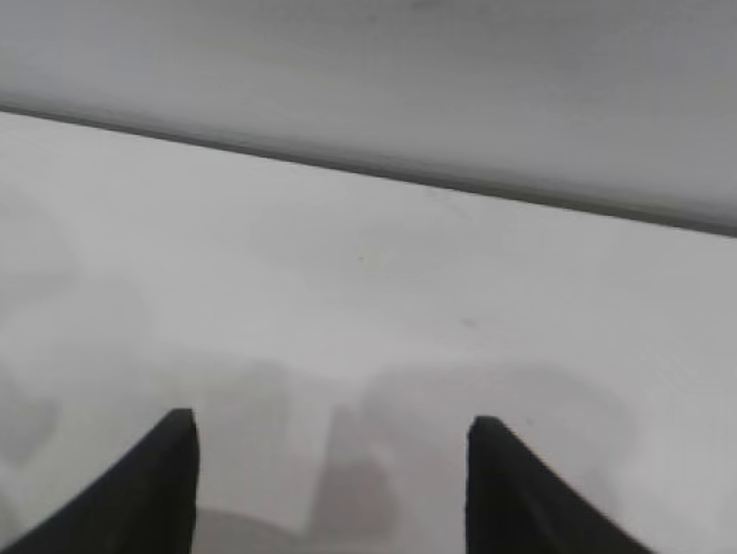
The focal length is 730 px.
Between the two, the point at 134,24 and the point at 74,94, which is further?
the point at 74,94

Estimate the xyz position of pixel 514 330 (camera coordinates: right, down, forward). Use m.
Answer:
(0.055, 0.020, 0.276)

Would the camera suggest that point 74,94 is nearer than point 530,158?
No

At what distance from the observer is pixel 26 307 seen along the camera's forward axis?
11.94 inches

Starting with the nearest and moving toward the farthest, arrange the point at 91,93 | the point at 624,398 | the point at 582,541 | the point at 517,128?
the point at 582,541
the point at 624,398
the point at 517,128
the point at 91,93

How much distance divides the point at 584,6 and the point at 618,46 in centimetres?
2.1

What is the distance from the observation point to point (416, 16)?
27.0cm

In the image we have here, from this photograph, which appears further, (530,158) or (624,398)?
(530,158)

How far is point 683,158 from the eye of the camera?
0.30m

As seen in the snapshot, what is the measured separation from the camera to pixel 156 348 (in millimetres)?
285

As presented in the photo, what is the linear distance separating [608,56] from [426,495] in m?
0.17

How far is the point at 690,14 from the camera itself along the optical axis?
0.785 feet

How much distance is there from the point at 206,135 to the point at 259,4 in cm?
10.8

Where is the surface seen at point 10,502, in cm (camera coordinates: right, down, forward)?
(-12.7, 8.0, 25.7)

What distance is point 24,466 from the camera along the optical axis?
0.26 meters

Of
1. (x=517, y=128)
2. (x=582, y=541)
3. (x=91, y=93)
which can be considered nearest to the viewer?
(x=582, y=541)

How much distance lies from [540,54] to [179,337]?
0.571 feet

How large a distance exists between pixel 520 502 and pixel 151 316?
0.749 feet

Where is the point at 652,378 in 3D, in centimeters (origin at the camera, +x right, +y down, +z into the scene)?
(9.9, 3.5, 26.0)

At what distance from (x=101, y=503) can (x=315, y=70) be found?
255mm

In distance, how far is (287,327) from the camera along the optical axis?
286mm

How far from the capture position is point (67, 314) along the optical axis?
299 mm

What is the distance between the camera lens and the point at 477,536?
0.373ft
